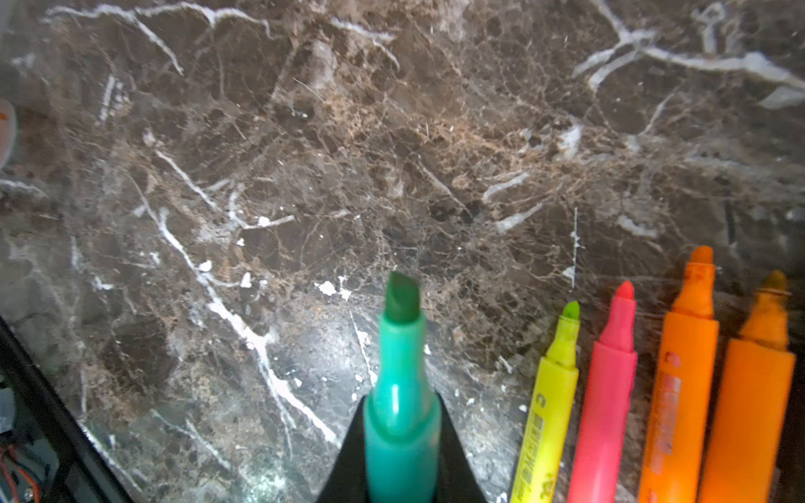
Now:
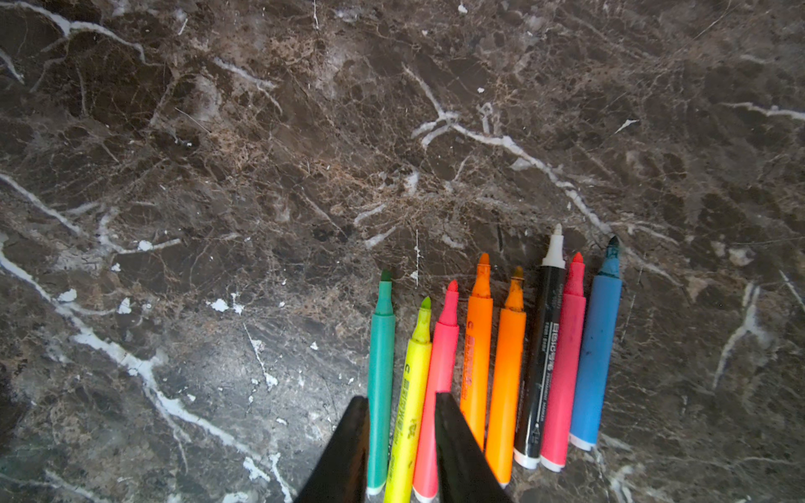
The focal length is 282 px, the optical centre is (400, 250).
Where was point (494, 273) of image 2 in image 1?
[717, 280]
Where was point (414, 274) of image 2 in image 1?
[569, 271]
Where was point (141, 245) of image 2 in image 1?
[260, 221]
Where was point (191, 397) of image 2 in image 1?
[298, 382]
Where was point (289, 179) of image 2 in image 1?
[404, 146]
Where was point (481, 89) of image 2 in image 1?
out of view
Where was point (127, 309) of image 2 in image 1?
[248, 284]
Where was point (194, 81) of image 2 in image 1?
[311, 47]
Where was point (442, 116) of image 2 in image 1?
[625, 38]
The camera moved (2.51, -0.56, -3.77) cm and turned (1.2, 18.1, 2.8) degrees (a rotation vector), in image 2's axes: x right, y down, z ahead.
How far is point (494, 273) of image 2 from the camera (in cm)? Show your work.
Same point in image 1: (717, 280)
Lens distortion: small
Without the rotation = (717, 280) rotated by (-1.2, -18.1, -2.8) degrees = (566, 268)
Disparity in x = 566 - 494 = 72 px
Pixels from centre = 566 - 400 = 166 px
Depth = (focal length × move right - pixels from centre × move ahead) / disparity = (282 × 2.51 - 166 × (-3.77)) / 72 = (707.82 - (-625.82)) / 72 = 1333.64 / 72 = 18.5 cm
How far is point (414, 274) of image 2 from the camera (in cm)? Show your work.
Same point in image 1: (569, 271)
Lens distortion: small
Without the rotation = (569, 271) rotated by (-1.2, -18.1, -2.8) degrees = (465, 269)
Disparity in x = 465 - 414 = 51 px
Pixels from centre = 465 - 400 = 65 px
Depth = (focal length × move right - pixels from centre × move ahead) / disparity = (282 × 2.51 - 65 × (-3.77)) / 51 = (707.82 - (-245.05)) / 51 = 952.87 / 51 = 18.7 cm
